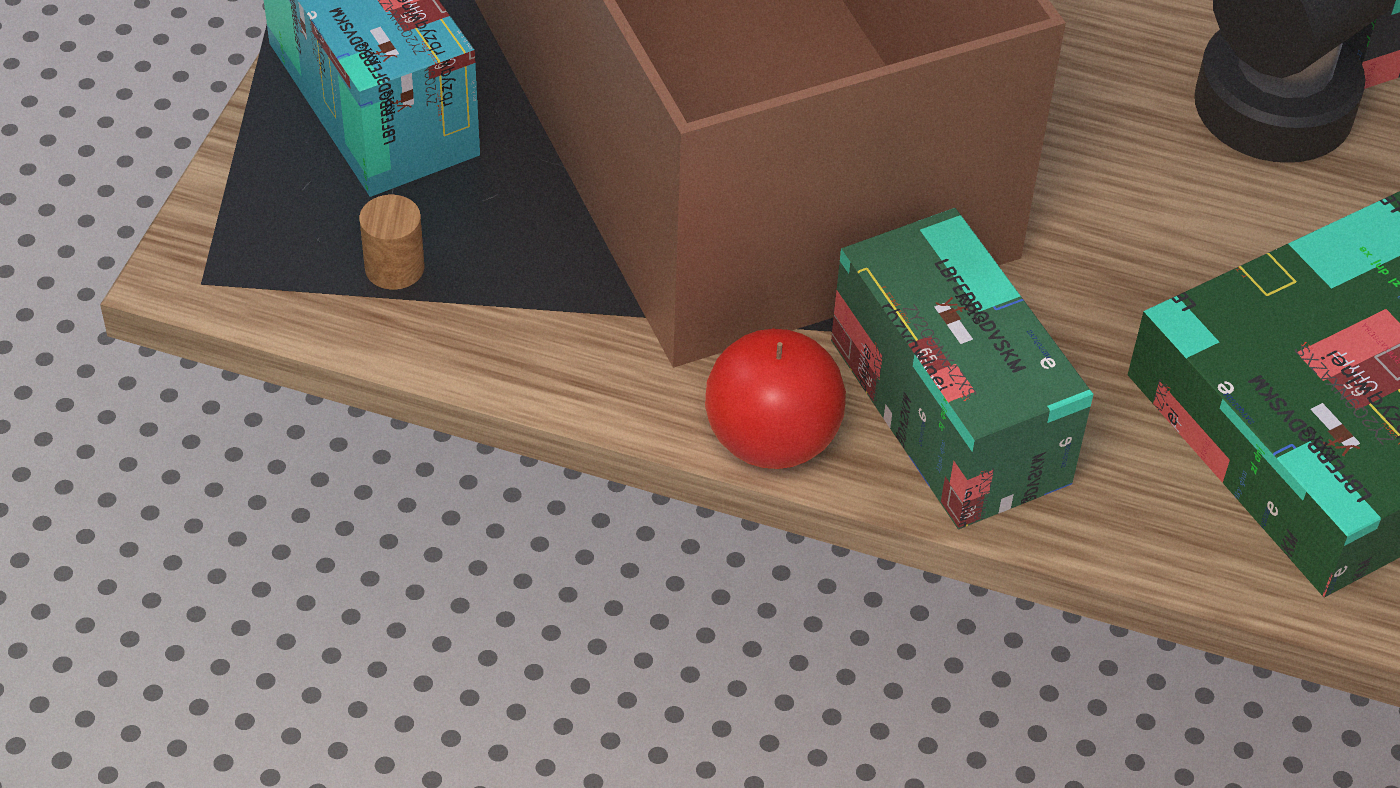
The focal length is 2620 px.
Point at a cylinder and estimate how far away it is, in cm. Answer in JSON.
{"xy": [392, 241], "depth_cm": 133.1}
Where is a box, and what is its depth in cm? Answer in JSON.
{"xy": [382, 82], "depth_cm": 134.2}
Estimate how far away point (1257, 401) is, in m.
1.26
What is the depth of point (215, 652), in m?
2.19
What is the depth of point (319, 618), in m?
2.21
